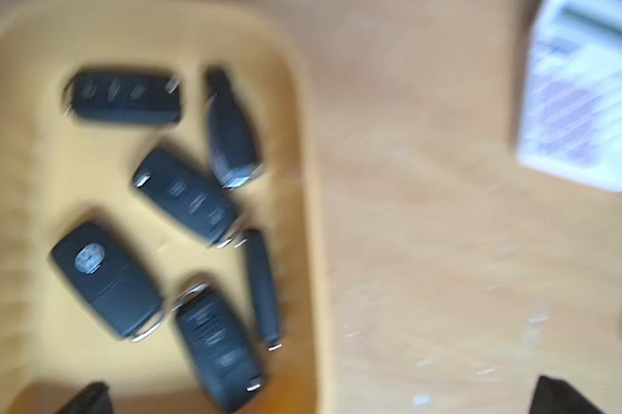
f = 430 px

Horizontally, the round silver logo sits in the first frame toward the left.
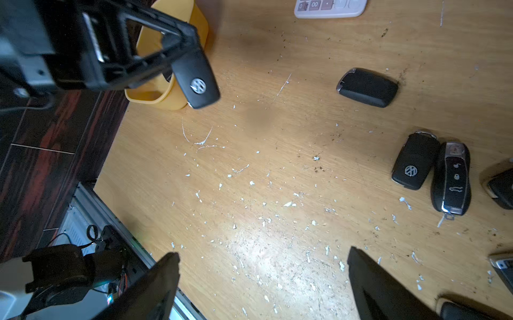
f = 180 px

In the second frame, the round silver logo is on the right.
